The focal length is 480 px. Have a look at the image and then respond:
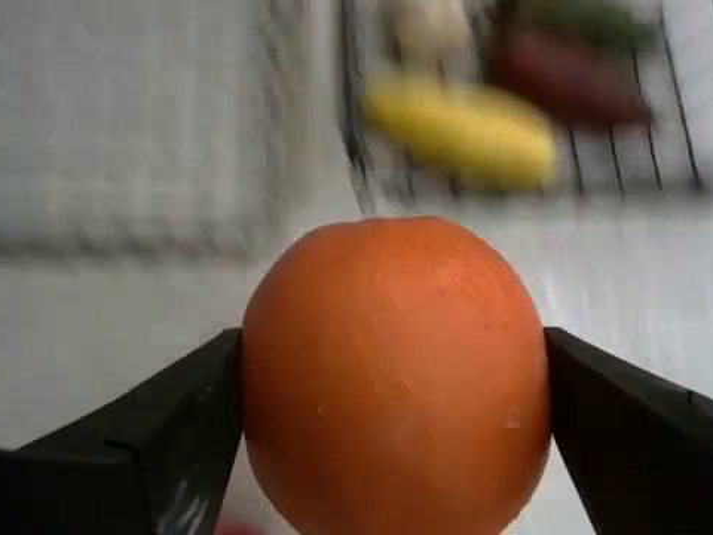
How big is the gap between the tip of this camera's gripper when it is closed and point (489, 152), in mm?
232

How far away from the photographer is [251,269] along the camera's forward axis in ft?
0.972

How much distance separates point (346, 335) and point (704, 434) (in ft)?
0.170

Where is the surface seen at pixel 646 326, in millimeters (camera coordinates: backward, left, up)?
(-312, -186, -38)

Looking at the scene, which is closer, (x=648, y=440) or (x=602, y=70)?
(x=648, y=440)

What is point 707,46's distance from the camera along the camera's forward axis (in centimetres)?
36.8

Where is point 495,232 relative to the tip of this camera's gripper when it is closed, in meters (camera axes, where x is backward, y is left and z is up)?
(-0.210, -0.082, 0.042)

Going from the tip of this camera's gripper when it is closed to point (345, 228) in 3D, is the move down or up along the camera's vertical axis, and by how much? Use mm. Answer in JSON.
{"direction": "up", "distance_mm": 27}

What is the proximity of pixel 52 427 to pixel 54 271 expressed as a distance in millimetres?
90

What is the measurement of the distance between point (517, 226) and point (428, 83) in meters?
0.116

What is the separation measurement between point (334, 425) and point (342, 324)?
17mm

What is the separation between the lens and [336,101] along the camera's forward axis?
0.336 metres

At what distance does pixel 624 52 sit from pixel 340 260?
36.2cm

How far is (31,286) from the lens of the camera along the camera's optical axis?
28.0 cm

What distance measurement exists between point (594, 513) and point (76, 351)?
27.7 centimetres

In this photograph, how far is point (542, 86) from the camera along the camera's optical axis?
0.331m

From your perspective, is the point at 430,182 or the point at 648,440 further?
the point at 430,182

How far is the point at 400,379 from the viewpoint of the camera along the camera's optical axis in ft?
0.261

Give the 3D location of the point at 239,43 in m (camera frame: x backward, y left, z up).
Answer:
(-0.343, 0.083, 0.159)

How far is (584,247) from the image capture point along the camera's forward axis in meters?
0.322

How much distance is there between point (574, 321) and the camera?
30.8cm

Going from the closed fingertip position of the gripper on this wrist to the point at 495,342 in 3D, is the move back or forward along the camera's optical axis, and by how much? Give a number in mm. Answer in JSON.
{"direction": "back", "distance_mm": 24}

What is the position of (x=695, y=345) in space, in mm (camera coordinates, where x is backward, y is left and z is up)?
(-311, -217, -50)

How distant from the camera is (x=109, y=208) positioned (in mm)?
298

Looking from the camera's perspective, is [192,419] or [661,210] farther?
[661,210]
